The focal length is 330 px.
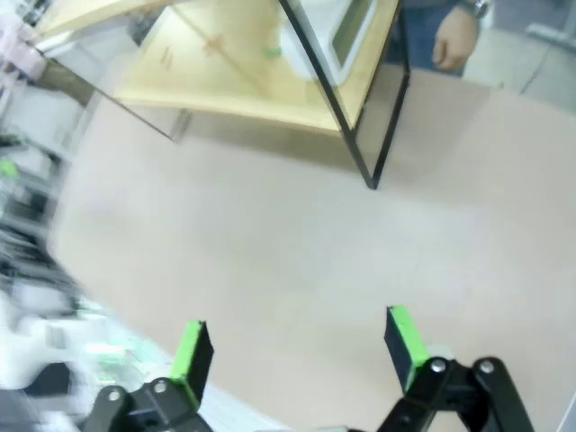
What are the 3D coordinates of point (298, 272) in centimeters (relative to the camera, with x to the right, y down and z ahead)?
(1.4, 7.1, 46.1)

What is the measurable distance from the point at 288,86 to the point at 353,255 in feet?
0.771

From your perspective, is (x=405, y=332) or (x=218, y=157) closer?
(x=405, y=332)

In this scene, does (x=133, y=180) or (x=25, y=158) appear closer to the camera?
(x=133, y=180)

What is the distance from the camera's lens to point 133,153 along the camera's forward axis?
66.6cm

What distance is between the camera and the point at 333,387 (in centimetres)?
40.7

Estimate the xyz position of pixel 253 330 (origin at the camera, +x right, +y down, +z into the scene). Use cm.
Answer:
(-5.3, 16.4, 47.2)

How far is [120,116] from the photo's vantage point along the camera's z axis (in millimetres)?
722

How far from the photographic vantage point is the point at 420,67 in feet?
1.518

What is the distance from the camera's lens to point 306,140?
0.497 meters

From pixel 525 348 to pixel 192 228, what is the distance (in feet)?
1.809

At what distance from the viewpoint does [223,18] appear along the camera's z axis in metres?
0.402

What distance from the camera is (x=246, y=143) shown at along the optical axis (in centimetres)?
54.2

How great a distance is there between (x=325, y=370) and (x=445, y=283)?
7.90 inches

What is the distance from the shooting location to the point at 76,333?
67.3 centimetres

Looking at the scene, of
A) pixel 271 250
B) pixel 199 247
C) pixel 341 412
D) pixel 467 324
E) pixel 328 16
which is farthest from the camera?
pixel 199 247

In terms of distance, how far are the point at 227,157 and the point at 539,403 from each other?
0.622 meters

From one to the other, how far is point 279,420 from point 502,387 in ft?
1.439

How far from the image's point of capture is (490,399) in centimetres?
7.1

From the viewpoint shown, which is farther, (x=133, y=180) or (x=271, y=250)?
(x=133, y=180)

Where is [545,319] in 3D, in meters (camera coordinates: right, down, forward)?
(0.331, 0.125, 0.309)

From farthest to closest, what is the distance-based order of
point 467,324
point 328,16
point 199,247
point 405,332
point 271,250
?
1. point 199,247
2. point 271,250
3. point 467,324
4. point 328,16
5. point 405,332

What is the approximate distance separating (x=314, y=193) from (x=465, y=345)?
301 millimetres
